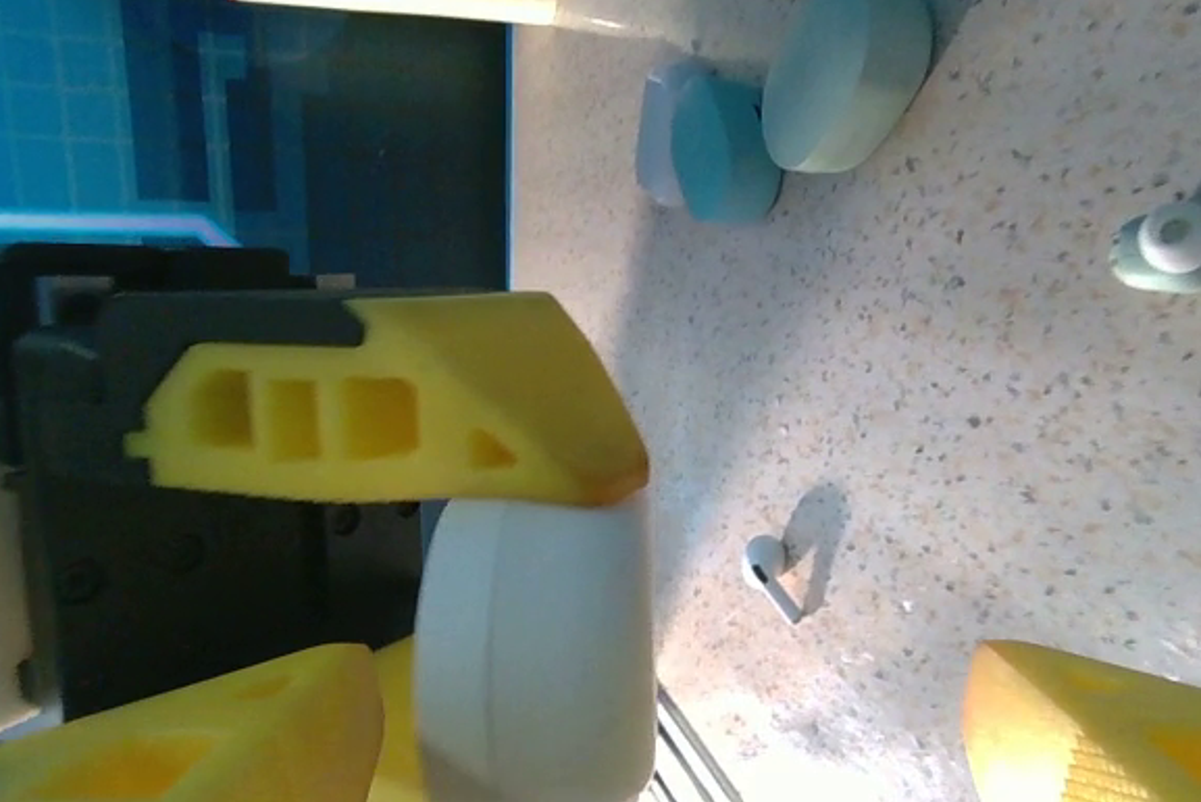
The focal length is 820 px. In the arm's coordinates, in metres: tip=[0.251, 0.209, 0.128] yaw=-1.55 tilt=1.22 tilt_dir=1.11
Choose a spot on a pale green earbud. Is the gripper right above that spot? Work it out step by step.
Pale green earbud: pixel (1172, 248)
Going straight down, the gripper lands at: (670, 684)
Gap right in the image ≈ -0.010 m (as if seen from straight overhead; perspective puts the point's pixel right of the landing spot)
Gap up in the image ≈ 0.056 m
Image right, in the arm's axes = (cos(yaw), sin(yaw)) = (cos(-1.55), sin(-1.55)) = (0.021, -1.000)
Image up, in the arm's axes = (-sin(yaw), cos(yaw)) = (1.000, 0.021)
Move = gap right * image right + gap up * image up = -0.010 * (0.021, -1.000) + 0.056 * (1.000, 0.021) = (0.056, 0.011) m
Goal = tip + move = (0.251, 0.209) + (0.056, 0.011) = (0.307, 0.220) m
Distance to move = sqrt(0.056^2 + 0.011^2) = 0.057 m
Lined up (within 0.02 m)? 0.057 >= 0.02, so no
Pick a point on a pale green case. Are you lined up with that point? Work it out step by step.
Pale green case: pixel (844, 71)
Going straight down, the gripper lands at: (670, 684)
Gap right in the image ≈ -0.095 m (as if seen from straight overhead; perspective puts the point's pixel right of the landing spot)
Gap up in the image ≈ 0.115 m
Image right, in the arm's axes = (cos(yaw), sin(yaw)) = (cos(-1.55), sin(-1.55)) = (0.021, -1.000)
Image up, in the arm's axes = (-sin(yaw), cos(yaw)) = (1.000, 0.021)
Move = gap right * image right + gap up * image up = -0.095 * (0.021, -1.000) + 0.115 * (1.000, 0.021) = (0.113, 0.097) m
Goal = tip + move = (0.251, 0.209) + (0.113, 0.097) = (0.364, 0.306) m
Distance to move = sqrt(0.113^2 + 0.097^2) = 0.149 m
Lined up (within 0.02 m)? 0.149 >= 0.02, so no
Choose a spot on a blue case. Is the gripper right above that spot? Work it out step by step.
Blue case: pixel (708, 144)
Going straight down, the gripper lands at: (670, 684)
Gap right in the image ≈ -0.178 m (as if seen from straight overhead; perspective puts the point's pixel right of the landing spot)
Gap up in the image ≈ 0.118 m
Image right, in the arm's axes = (cos(yaw), sin(yaw)) = (cos(-1.55), sin(-1.55)) = (0.021, -1.000)
Image up, in the arm's axes = (-sin(yaw), cos(yaw)) = (1.000, 0.021)
Move = gap right * image right + gap up * image up = -0.178 * (0.021, -1.000) + 0.118 * (1.000, 0.021) = (0.114, 0.180) m
Goal = tip + move = (0.251, 0.209) + (0.114, 0.180) = (0.365, 0.389) m
Distance to move = sqrt(0.114^2 + 0.180^2) = 0.213 m
Lined up (within 0.02 m)? 0.213 >= 0.02, so no
